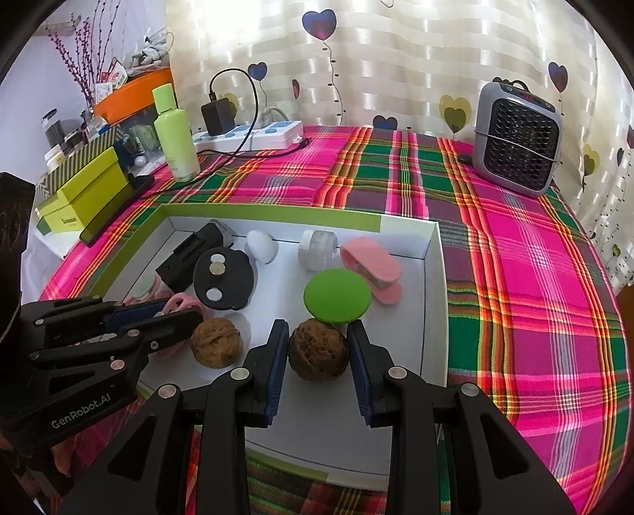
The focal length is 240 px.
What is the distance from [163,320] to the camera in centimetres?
11.4

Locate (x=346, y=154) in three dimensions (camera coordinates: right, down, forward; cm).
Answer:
(4.2, -15.0, 30.3)

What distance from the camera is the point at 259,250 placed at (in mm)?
160

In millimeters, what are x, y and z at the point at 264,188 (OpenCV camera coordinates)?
(-56, -85, 256)

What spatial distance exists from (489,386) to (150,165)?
0.663m

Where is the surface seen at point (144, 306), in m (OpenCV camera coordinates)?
(-0.108, 0.026, 0.126)

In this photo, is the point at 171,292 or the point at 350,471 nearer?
the point at 350,471

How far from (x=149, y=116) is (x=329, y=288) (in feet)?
1.912

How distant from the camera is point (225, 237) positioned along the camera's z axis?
185 millimetres

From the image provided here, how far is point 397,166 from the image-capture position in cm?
27.0

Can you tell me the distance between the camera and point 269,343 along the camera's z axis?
0.098 metres

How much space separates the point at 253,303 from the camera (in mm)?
158

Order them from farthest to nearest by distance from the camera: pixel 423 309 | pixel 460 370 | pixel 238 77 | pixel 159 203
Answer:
pixel 238 77
pixel 159 203
pixel 423 309
pixel 460 370

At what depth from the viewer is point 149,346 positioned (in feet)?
0.329

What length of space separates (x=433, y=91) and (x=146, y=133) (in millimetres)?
615

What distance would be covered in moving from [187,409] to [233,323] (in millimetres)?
89

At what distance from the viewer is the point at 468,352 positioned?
0.384 ft

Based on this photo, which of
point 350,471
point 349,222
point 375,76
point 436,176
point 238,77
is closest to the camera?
point 350,471

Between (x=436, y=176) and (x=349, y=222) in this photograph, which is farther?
(x=436, y=176)

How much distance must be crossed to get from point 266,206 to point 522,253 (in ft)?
0.736

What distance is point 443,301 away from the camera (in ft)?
0.352

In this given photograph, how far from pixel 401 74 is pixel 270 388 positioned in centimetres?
47.3
